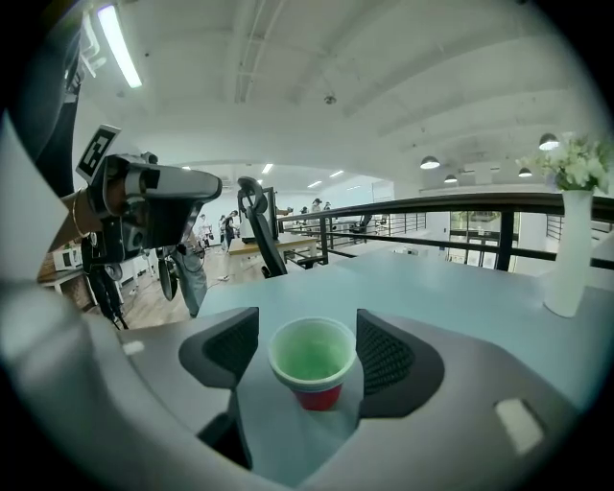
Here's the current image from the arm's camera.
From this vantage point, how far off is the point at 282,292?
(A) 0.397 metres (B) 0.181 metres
(A) 0.397 metres
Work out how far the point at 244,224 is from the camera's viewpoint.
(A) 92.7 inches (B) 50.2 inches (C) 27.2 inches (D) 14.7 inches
(B) 50.2 inches
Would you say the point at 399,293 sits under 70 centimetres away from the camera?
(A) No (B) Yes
(B) Yes
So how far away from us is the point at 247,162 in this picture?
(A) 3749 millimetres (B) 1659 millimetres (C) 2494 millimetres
(C) 2494 millimetres
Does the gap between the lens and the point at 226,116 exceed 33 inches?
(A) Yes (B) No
(A) Yes
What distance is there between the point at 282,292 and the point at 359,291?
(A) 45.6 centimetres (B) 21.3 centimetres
(B) 21.3 centimetres
